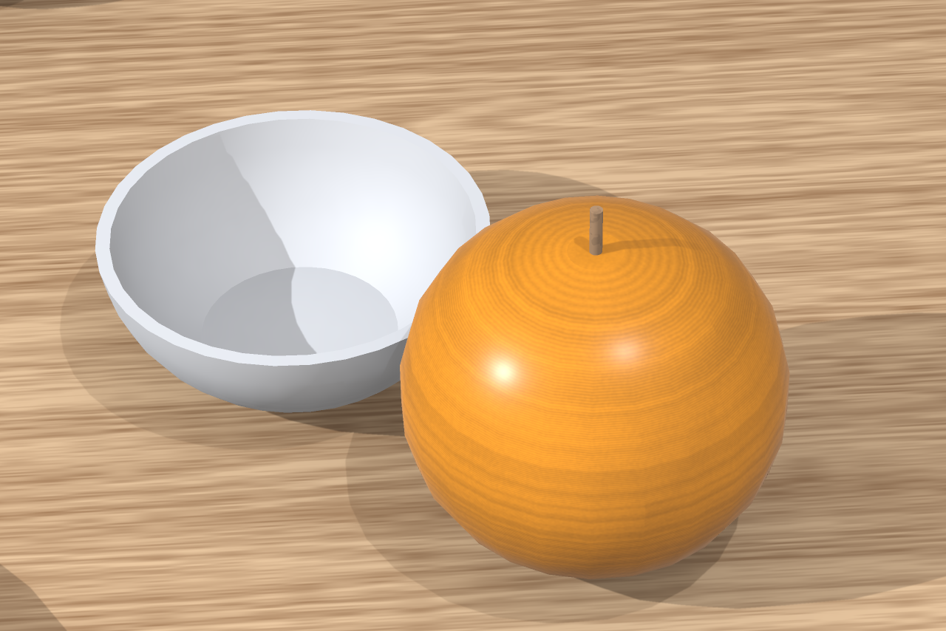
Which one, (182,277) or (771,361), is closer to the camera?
(771,361)

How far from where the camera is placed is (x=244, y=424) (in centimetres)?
69.7

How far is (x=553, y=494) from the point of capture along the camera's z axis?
621 mm

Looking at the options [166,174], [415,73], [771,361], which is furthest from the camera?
[415,73]

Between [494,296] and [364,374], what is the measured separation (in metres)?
0.054

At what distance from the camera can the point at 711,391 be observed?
2.037 feet

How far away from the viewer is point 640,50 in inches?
31.19

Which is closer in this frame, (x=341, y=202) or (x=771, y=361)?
(x=771, y=361)

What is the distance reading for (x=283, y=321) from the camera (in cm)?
71.5

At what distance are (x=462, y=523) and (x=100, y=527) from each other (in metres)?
0.081

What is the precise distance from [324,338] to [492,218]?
0.057 meters

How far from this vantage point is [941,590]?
0.659 m

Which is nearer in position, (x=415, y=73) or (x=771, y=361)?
(x=771, y=361)

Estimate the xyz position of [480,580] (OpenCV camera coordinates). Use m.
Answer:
(0.002, 0.053, 0.663)

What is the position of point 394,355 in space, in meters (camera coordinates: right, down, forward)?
(-0.016, 0.008, 0.671)

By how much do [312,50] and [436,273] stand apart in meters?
0.102

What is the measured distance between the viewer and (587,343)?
0.617 metres

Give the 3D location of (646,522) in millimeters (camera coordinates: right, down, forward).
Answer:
(33, 39, 625)

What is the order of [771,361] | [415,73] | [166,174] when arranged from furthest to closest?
[415,73] → [166,174] → [771,361]

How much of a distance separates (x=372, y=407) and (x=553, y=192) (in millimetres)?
81

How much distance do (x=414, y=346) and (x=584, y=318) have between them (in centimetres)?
3.9

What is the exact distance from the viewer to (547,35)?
0.797 m

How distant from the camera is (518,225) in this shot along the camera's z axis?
641mm
